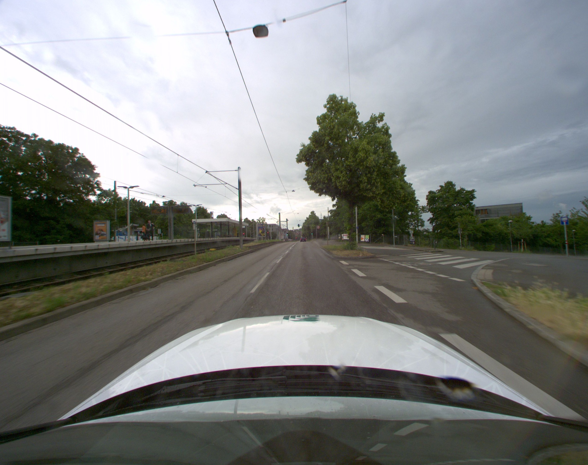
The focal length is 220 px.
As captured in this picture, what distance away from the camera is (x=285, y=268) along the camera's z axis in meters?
9.49

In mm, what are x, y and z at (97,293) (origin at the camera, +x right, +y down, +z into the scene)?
(-4842, 1477, 5310)

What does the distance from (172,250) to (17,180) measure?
89.5 feet

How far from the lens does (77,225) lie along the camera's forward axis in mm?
30356

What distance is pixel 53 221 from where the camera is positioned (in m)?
27.9

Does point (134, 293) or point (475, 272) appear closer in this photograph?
point (134, 293)

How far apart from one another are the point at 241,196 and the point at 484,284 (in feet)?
59.1

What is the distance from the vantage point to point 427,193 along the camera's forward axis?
43.8m

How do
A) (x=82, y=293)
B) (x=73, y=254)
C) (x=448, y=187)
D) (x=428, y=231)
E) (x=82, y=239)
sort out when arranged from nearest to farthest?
(x=82, y=293) < (x=73, y=254) < (x=82, y=239) < (x=448, y=187) < (x=428, y=231)

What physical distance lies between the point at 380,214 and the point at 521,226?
31.3 metres

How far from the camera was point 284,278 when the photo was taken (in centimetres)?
741

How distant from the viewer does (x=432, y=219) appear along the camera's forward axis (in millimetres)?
42118

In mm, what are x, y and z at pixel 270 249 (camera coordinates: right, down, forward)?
(-2815, 1843, 22148)

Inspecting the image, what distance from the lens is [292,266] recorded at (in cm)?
1026

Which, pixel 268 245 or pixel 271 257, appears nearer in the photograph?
pixel 271 257

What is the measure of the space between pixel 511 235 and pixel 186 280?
5394 centimetres

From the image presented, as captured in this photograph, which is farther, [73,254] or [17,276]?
[73,254]

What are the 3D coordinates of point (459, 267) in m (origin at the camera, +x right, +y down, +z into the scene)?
(6.85, 1.53, 9.33)

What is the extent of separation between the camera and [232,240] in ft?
109

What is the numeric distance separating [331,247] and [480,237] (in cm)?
3176

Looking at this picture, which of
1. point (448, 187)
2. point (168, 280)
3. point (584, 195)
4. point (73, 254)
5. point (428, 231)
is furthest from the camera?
point (428, 231)

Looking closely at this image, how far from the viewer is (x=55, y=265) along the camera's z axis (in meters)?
9.15

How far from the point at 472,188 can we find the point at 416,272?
143 feet
